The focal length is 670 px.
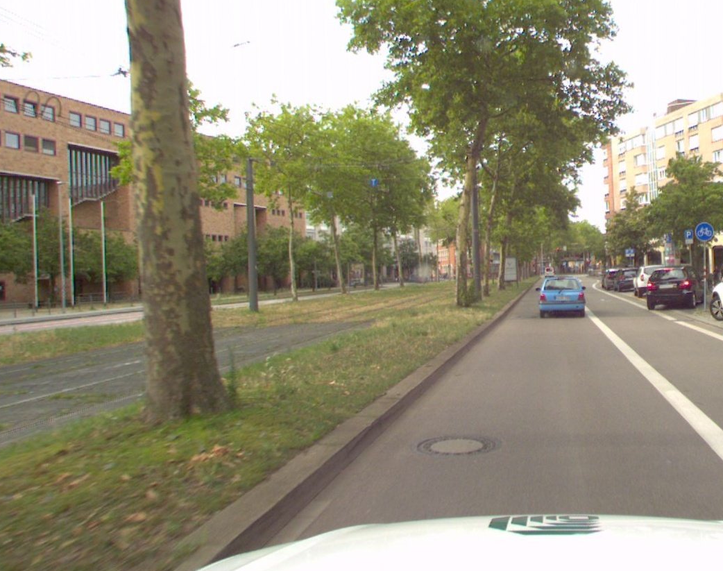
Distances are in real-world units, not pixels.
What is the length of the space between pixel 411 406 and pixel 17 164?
72832 mm

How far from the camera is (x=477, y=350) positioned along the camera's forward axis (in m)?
13.0

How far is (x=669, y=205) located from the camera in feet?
109

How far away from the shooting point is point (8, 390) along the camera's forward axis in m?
12.7

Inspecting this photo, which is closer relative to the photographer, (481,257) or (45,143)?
(481,257)

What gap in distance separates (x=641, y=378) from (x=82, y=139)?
78191mm

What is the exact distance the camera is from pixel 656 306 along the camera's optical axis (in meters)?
25.2

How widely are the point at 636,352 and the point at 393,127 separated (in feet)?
177

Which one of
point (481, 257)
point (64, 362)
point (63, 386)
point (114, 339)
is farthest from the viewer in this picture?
point (481, 257)

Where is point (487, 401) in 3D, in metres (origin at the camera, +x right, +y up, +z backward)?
(1.49, -1.32, -7.65)

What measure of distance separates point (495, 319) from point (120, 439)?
15.0m

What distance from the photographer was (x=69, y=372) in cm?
1512

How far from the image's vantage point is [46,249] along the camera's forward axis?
2336 inches

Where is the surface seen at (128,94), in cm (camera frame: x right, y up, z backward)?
(-187, 163, -643)

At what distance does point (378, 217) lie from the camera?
5893cm

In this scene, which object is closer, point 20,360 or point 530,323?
point 20,360

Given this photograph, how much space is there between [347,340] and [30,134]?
66.9 metres

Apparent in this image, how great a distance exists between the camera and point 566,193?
5312 cm

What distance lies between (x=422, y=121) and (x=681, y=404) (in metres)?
21.3

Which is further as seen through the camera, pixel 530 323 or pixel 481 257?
pixel 481 257

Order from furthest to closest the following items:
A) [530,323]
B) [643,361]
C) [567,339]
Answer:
[530,323] > [567,339] > [643,361]

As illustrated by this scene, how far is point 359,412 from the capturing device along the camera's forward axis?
679 centimetres

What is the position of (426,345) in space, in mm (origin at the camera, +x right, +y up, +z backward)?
(1285, -1086, -12391)
